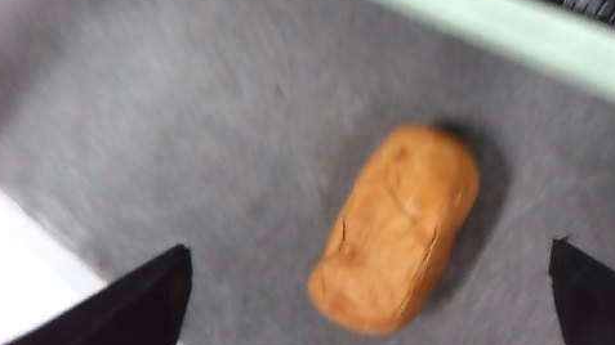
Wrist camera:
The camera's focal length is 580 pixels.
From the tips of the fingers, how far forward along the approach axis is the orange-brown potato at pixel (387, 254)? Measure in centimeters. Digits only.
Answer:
9.0
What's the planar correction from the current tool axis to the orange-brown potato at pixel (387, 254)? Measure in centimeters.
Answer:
0.6 to the right / 5.9 down
